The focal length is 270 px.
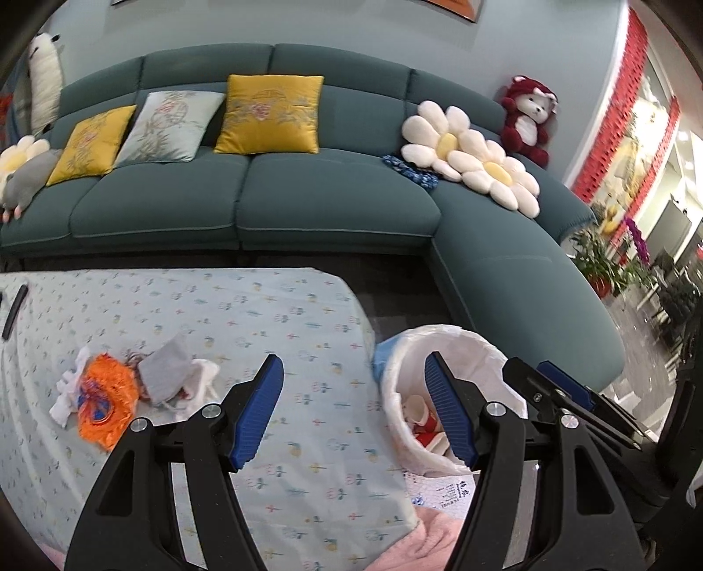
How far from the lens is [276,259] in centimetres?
109.2

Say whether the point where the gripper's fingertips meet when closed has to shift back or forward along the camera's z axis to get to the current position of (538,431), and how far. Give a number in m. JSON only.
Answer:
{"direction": "back", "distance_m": 0.058}

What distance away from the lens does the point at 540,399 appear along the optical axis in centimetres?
11.3

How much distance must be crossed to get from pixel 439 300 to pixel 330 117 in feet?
3.20

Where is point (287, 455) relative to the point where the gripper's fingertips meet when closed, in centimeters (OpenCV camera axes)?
(-8.0, 17.3, 14.6)

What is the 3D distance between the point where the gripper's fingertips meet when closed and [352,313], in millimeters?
326

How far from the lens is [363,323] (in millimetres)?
461

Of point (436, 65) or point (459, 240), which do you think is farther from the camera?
point (436, 65)

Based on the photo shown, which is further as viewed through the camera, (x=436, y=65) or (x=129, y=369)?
(x=436, y=65)

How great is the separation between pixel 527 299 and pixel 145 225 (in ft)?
3.82

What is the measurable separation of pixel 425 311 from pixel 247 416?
108.5cm

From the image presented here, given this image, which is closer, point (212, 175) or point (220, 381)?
point (220, 381)

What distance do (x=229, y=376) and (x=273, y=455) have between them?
0.12 meters

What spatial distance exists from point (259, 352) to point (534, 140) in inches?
75.62

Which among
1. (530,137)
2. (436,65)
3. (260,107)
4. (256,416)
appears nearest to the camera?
(256,416)

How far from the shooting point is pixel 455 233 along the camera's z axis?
2.813 ft

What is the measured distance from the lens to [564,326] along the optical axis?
0.60 m

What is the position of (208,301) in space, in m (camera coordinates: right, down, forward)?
(-0.239, 0.027, 0.405)

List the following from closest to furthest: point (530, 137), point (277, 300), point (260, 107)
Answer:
point (277, 300) < point (260, 107) < point (530, 137)

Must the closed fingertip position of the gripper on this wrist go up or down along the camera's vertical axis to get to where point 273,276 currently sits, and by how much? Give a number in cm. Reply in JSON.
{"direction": "up", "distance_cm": 5.1}

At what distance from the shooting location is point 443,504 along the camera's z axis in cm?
42.6

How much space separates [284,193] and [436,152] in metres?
0.85

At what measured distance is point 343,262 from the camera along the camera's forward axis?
1.20 meters

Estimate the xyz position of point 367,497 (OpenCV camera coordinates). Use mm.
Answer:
(18, 258, 254)

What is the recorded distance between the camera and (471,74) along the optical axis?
116.8cm

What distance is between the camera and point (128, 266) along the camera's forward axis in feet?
2.40

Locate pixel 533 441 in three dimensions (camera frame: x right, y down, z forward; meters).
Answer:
(0.062, 0.054, 0.066)
